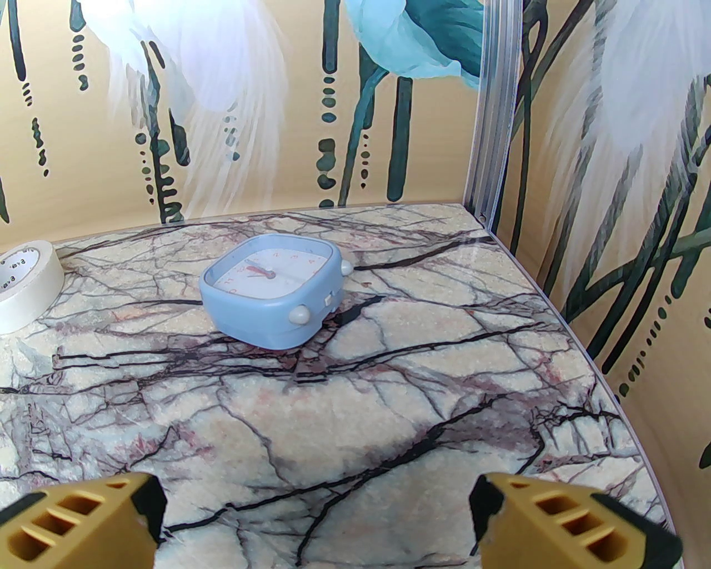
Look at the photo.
Prompt: Quick sanity check: is the tape roll at pixel x=30, y=301 closer than 0.15 m to the end effector tips?
Response: No

